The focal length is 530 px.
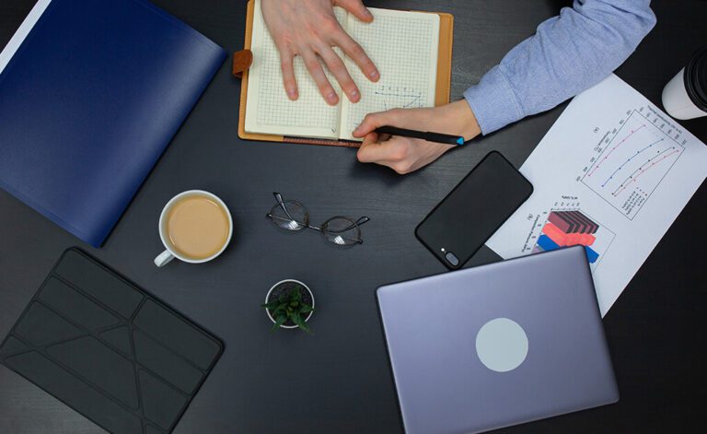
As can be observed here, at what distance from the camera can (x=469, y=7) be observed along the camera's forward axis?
3.15 ft

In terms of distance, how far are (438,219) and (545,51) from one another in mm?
341

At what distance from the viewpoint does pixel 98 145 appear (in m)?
0.86

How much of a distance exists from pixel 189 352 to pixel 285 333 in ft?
0.53

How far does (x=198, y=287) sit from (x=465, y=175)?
501 mm

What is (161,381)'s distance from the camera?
876 mm

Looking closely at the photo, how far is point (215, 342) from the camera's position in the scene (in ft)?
2.92

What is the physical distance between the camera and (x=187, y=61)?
0.90 meters

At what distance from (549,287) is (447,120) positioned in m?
0.33

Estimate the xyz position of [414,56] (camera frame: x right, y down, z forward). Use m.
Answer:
(0.11, -0.28, 0.93)

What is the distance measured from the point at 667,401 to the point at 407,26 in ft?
2.64

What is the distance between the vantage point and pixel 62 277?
883 millimetres

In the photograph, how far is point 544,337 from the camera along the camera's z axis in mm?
872

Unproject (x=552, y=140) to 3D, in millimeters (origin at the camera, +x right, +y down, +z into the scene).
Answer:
(356, -137, 948)

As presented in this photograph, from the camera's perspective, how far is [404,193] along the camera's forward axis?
3.07 ft

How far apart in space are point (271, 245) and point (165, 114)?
0.28 m

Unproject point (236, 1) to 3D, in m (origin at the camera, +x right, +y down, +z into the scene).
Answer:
(-0.21, -0.38, 0.93)

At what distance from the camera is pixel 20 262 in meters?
0.89
